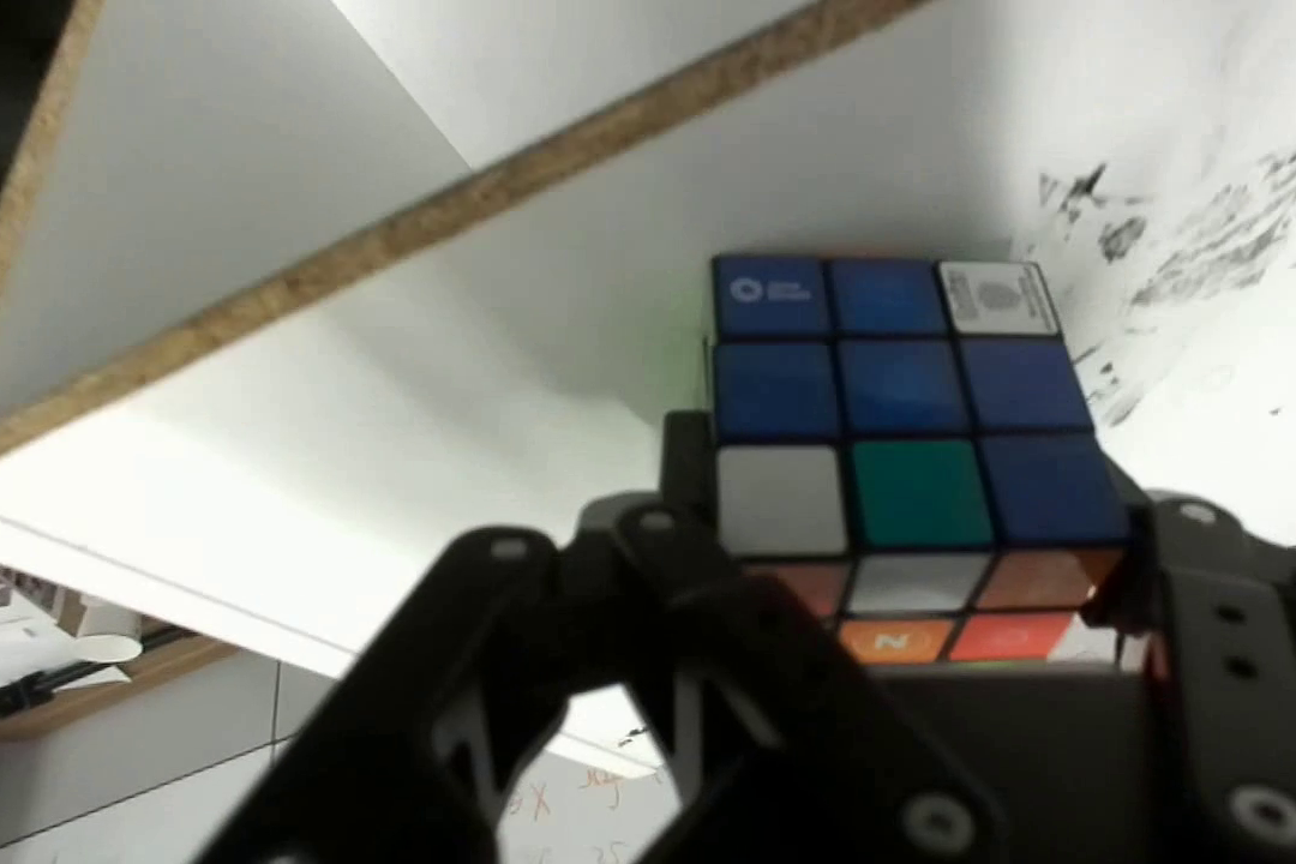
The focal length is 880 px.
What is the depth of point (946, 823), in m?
0.067
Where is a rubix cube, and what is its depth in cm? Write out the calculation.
Pixel: (901, 396)
Edges: (715, 459), (1105, 459)
Size in pixels = 1105 - 715 = 390 px
Real size ~ 6.0 cm
Depth = focal length * real size / size in pixels = 880 * 6.0 / 390 = 13.5 cm
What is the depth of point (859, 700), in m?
0.079
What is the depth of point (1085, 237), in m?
0.163
